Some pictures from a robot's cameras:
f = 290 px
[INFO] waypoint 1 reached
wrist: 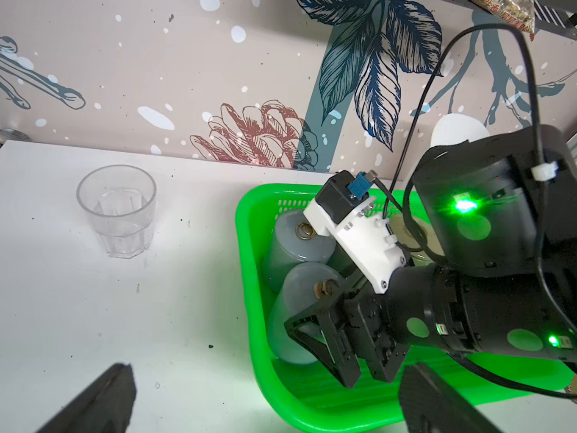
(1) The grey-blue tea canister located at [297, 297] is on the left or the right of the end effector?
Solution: Right
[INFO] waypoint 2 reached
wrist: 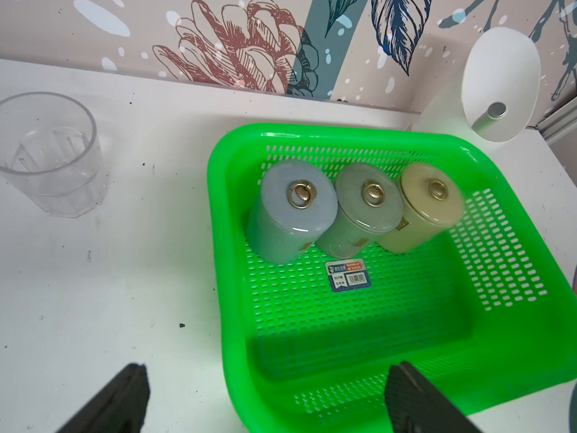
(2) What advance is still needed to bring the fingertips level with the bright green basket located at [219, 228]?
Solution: 139 mm
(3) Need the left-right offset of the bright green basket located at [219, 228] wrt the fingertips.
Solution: 40 mm to the left
